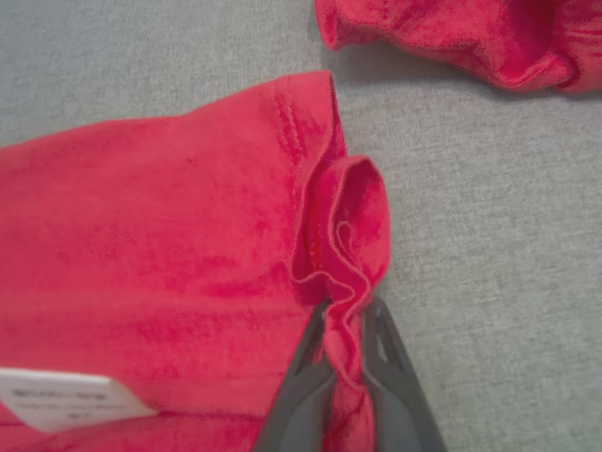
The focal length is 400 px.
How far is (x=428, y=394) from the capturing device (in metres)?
0.10

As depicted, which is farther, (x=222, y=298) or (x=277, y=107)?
(x=277, y=107)

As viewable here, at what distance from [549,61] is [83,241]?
15.7cm

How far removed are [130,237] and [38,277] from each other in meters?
0.03

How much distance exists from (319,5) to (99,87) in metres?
0.09

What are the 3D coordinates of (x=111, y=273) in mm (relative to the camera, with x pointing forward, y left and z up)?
(118, 53, -14)

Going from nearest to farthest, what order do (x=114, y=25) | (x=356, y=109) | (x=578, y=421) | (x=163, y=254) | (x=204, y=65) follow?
(x=578, y=421) → (x=163, y=254) → (x=356, y=109) → (x=204, y=65) → (x=114, y=25)

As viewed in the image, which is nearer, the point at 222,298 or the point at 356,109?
the point at 222,298

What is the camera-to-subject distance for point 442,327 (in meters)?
0.10

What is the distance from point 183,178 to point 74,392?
65 millimetres

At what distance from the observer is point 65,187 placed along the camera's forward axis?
0.14 meters

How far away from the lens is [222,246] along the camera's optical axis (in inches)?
4.65

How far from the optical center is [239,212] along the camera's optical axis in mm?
122

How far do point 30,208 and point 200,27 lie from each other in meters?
0.10

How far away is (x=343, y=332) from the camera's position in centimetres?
8.5

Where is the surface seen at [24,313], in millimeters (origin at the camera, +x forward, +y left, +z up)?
(112, 74, -23)

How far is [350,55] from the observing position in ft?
0.53

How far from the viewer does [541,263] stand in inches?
4.25

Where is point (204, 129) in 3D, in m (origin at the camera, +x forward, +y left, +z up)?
(0.136, 0.030, 0.030)

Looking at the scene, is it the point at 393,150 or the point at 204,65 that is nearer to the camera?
the point at 393,150

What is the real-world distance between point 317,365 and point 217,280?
0.05 m

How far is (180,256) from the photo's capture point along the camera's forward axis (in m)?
0.12

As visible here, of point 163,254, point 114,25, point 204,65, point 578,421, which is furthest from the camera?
point 114,25
